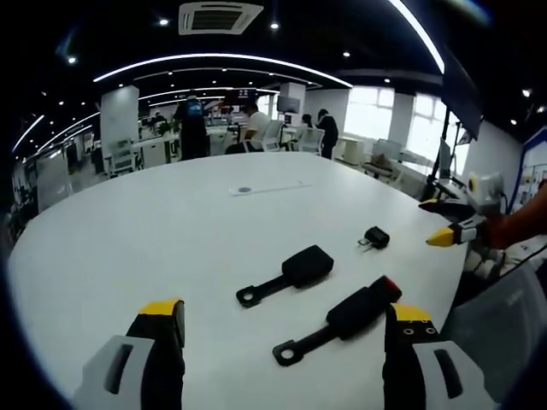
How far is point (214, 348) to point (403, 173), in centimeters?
267.0 cm
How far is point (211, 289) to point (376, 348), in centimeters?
25.0 cm
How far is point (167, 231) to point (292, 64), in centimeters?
532.0 cm
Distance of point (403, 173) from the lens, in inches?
79.3 in
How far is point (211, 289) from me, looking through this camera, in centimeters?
24.0 cm
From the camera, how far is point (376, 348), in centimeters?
17.0 cm
